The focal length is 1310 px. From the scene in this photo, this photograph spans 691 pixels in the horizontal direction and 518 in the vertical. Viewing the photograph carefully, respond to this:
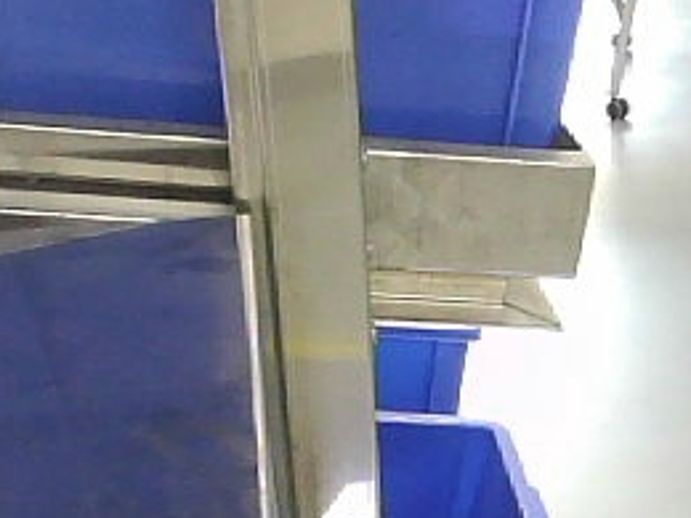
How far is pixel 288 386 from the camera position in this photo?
0.684 meters

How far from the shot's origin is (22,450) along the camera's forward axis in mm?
451

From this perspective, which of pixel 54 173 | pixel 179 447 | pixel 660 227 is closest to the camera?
pixel 179 447

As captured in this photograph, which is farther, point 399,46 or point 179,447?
point 399,46

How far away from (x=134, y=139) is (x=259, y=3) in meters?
0.109

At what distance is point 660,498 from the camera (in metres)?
1.750

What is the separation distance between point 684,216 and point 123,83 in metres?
2.102

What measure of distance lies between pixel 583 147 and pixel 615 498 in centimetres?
110.1

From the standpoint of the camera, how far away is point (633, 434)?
1.903 m

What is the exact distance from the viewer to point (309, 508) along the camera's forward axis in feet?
2.342

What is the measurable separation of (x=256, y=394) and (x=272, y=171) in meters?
0.187

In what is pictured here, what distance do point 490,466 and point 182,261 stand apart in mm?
729

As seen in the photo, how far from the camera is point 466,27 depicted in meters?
0.736

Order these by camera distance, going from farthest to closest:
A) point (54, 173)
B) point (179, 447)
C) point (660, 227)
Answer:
point (660, 227), point (54, 173), point (179, 447)

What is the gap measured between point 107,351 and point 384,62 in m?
0.288

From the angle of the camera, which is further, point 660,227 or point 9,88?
point 660,227

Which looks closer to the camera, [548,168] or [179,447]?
[179,447]

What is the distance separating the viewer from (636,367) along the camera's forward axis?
2.089 metres

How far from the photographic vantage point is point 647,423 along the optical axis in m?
1.925

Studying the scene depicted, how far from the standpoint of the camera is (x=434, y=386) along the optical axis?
1425 millimetres

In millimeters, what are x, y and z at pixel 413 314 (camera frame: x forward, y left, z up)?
(774, -40, -33)

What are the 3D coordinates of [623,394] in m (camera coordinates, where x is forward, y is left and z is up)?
(2.011, -0.429, -0.210)

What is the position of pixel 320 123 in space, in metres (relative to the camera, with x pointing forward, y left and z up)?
(0.639, 0.012, 0.065)
